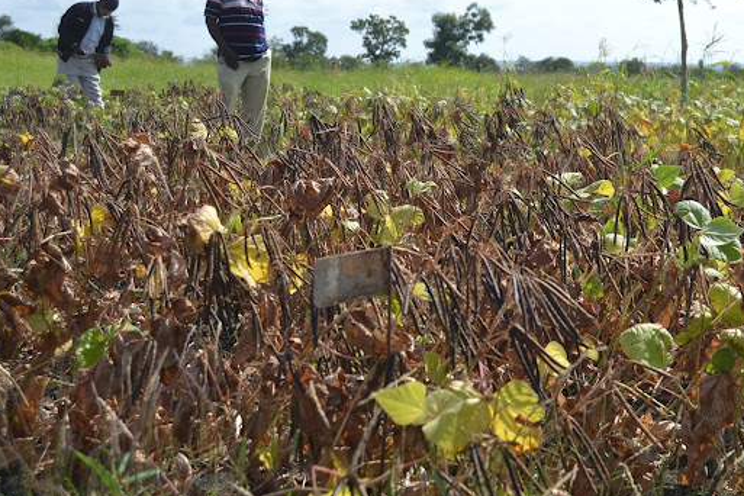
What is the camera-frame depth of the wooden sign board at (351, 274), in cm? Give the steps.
Edge pixels: (311, 285), (390, 270)
Actual size across the line of sight ≈ 11.6 cm
Size in the image = √((390 - 311)² + (285 - 270)²) = 80 px
Focal length ≈ 920 px
Distance from the camera = focal length × actual size / size in the image = 920 × 11.6 / 80 = 133.4 cm
